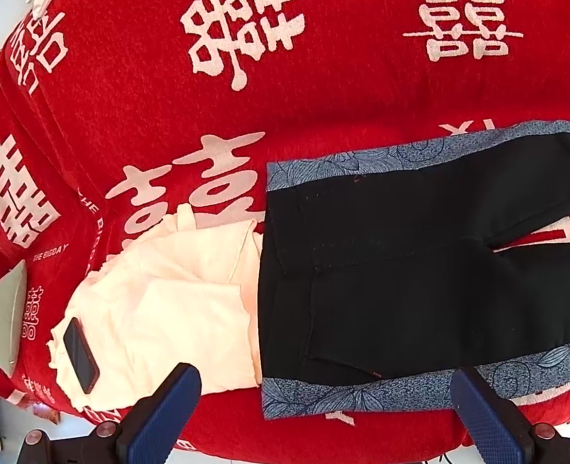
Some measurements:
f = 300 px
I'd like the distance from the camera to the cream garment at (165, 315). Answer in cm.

It's 39.2 cm away.

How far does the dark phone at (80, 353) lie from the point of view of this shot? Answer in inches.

About 18.7 in.

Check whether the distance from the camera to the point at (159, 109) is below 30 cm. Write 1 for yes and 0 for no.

0

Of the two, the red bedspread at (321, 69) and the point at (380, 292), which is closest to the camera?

The point at (380, 292) is nearer.

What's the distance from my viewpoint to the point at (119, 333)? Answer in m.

It's about 0.442 m away.

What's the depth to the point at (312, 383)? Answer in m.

Around 0.292 m.

